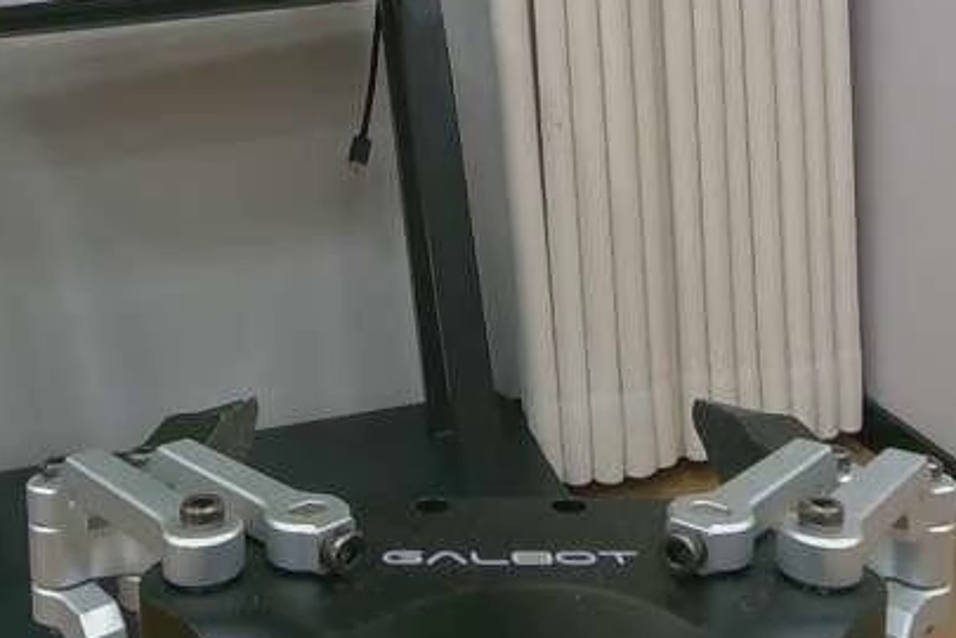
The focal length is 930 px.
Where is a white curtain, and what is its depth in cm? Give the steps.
Pixel: (681, 34)
Edge pixels: (496, 59), (847, 43)
Size in the image = √((847 - 496)² + (59 - 43)²) = 351 px
True size ≈ 37.0 cm
Distance from the camera = focal length · true size / size in the image = 930 · 37.0 / 351 = 98.0 cm
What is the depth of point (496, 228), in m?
1.081
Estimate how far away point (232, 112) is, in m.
1.045
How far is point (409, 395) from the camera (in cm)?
114.0
